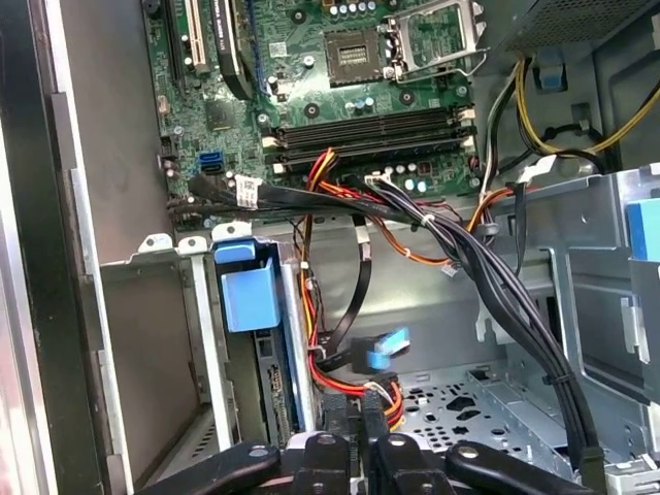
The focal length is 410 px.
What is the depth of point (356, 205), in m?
0.26
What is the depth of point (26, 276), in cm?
16.2
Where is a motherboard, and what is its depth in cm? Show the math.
Location: (266, 83)
Edge pixels: (156, 99), (470, 99)
Apparent span = 470 − 156 = 314 px
Physical span ≈ 24.4 cm
Depth = focal length × physical span / apparent span = 410 × 24.4 / 314 = 31.9 cm
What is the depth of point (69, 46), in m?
0.21
